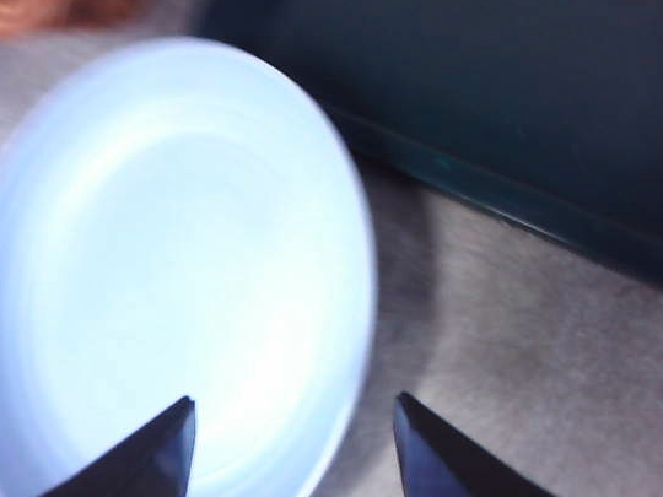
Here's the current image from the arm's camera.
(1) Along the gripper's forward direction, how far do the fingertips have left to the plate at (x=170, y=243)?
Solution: Along the tool axis, the plate at (x=170, y=243) sits beyond the tool tip by 11.9 centimeters.
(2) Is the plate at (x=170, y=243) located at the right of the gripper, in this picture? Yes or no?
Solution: No
